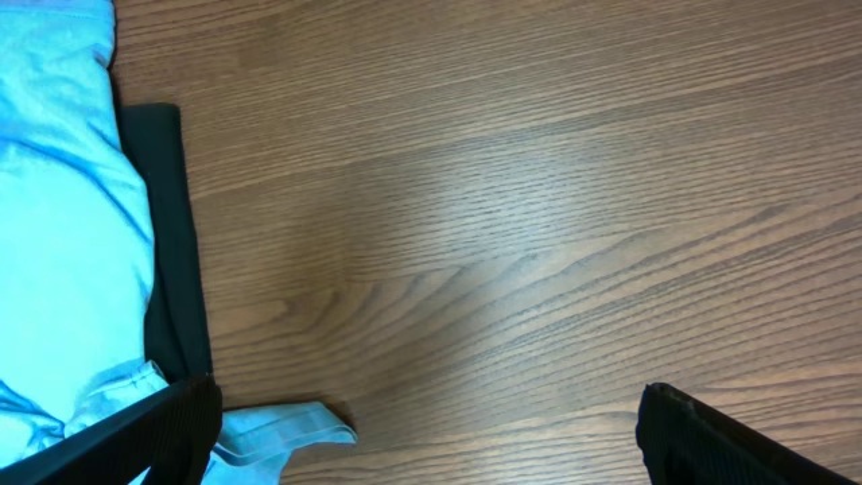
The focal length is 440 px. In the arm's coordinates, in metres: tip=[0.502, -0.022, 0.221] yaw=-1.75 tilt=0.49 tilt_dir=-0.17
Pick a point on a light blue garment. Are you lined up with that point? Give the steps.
Light blue garment: at (76, 229)
Where the gripper would land: (430, 299)
Offset right in the image ~ -0.248 m
Offset up in the image ~ 0.046 m
Image right, in the arm's axes = (cos(yaw), sin(yaw)) = (cos(-1.75), sin(-1.75)) = (-0.178, -0.984)
Image up, in the arm's axes = (-sin(yaw), cos(yaw)) = (0.984, -0.178)
Move = offset right * image right + offset up * image up = -0.248 * (-0.178, -0.984) + 0.046 * (0.984, -0.178) = (0.089, 0.236) m
Target = tip + move = (0.502, -0.022) + (0.089, 0.236) = (0.591, 0.214) m
Distance to move = sqrt(0.089**2 + 0.236**2) = 0.252 m
Lined up (within 0.02 m)? 0.252 >= 0.02, so no
